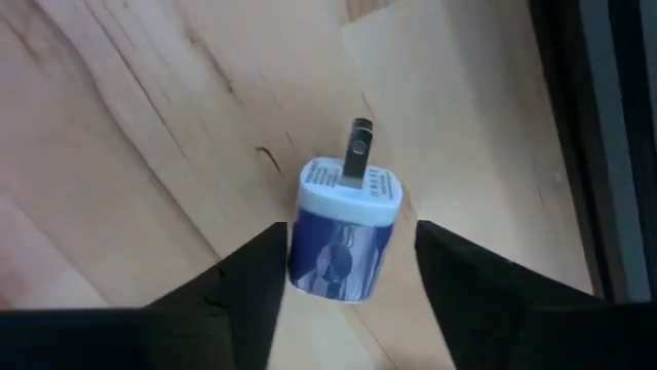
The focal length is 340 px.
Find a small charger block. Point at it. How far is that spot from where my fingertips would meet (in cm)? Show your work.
Where the fingertips would meet: at (359, 239), depth ~ 10.9 cm
Small charger block: at (350, 190), depth ~ 9.1 cm
Forward = object depth - fingertip depth = 9.1 - 10.9 = -1.8 cm
Right of the fingertips ~ -0.4 cm
Down from the fingertips ~ -1.6 cm
Total distance = sqrt(forward**2 + right**2 + down**2) = sqrt((-1.8)**2 + (-0.4)**2 + (-1.6)**2) = 2.4 cm
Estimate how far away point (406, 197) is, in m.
0.122
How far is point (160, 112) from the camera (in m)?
0.111
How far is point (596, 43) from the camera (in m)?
0.085
